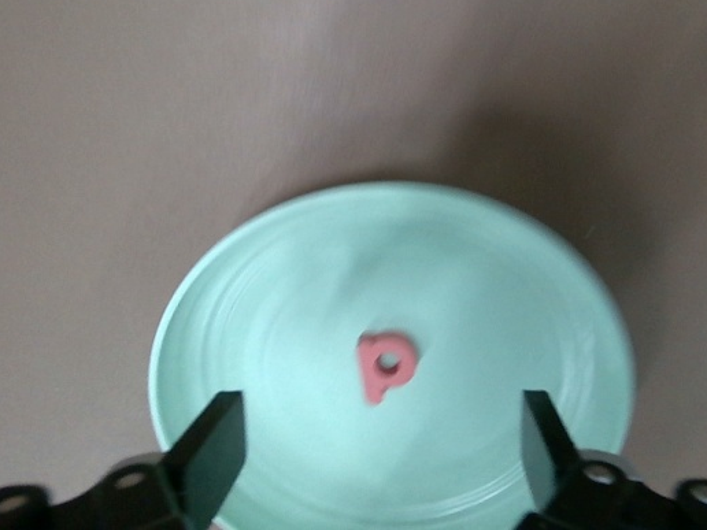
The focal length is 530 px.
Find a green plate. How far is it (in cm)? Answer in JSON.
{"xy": [503, 311], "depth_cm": 22.4}
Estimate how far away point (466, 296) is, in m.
0.22
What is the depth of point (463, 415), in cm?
24.2
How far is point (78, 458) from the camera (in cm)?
26.0
